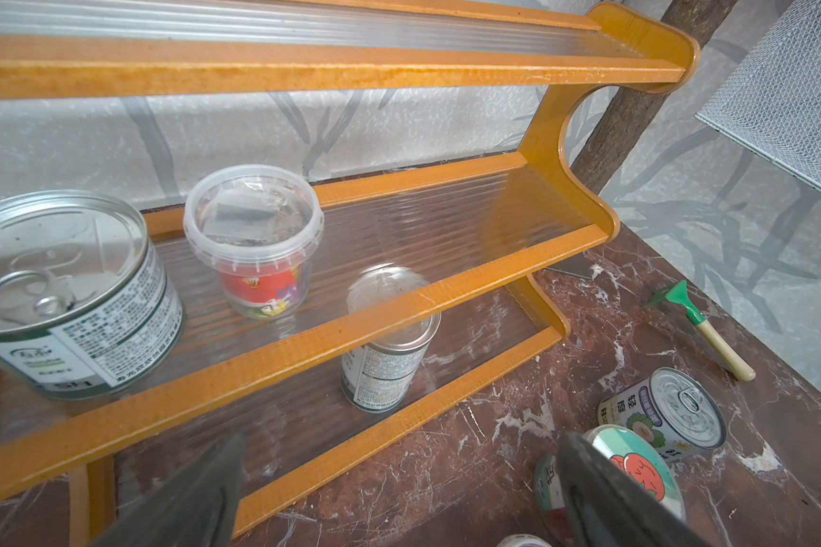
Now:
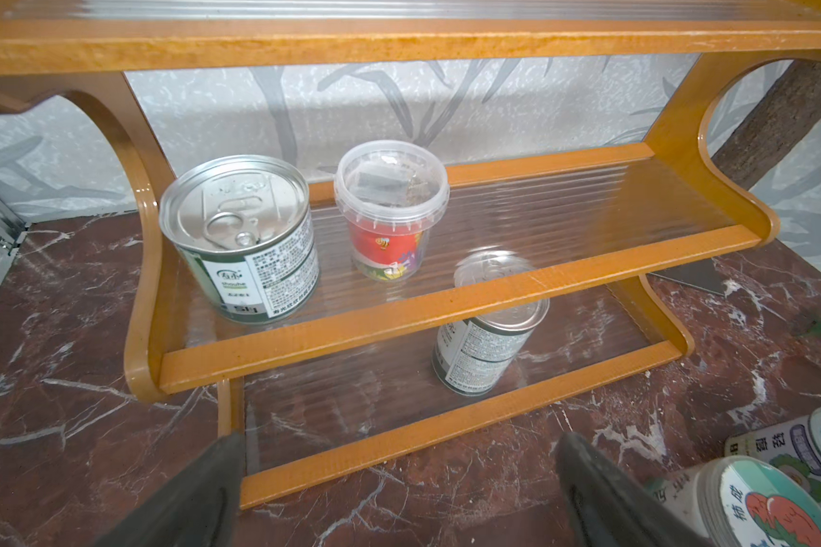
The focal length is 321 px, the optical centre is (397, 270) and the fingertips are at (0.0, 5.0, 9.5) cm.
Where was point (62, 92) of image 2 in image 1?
out of view
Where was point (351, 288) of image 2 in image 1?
[231, 326]
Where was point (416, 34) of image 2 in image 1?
[236, 64]
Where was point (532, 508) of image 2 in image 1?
[444, 511]
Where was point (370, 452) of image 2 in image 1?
[275, 498]
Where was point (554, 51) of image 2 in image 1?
[403, 83]
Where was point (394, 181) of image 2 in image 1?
[260, 212]
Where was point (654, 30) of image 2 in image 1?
[496, 64]
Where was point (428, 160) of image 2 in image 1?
[299, 185]
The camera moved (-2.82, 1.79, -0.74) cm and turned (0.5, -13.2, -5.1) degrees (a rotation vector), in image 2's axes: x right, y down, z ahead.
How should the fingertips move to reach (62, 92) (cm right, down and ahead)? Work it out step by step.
In image 1: out of view, so can't triangulate
Depth by eye ≈ 13.4 cm
Right of the camera ≈ -14.0 cm
Down from the camera ≈ -7.0 cm
Offset = (right, down, depth) - fingertips = (-14.0, -7.0, 13.4) - (0.0, 5.0, 9.5) = (-14.0, -12.0, 3.9) cm
Between the fingers? no
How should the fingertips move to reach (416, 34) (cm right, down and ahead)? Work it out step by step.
In image 1: (236, 64)
Lens distortion: small
Corrected for the turn = (236, 64) rotated by (-0.5, 13.2, 5.1) degrees = (338, 74)
Parallax in x = 338 - 416 = -78 px
Pixels from centre = 338 - 397 = -59 px
Depth = (focal length × move right - pixels from centre × move ahead) / parallax = (321 × (-2.82) - (-59) × (-0.74)) / (-78) = (-905.22 - 43.66) / (-78) = -948.88 / (-78) = 12.2 cm
Right of the camera ≈ 0.7 cm
Down from the camera ≈ -8.4 cm
Offset = (right, down, depth) - fingertips = (0.7, -8.4, 12.2) - (0.0, 5.0, 9.5) = (0.7, -13.4, 2.7) cm
Between the fingers? no
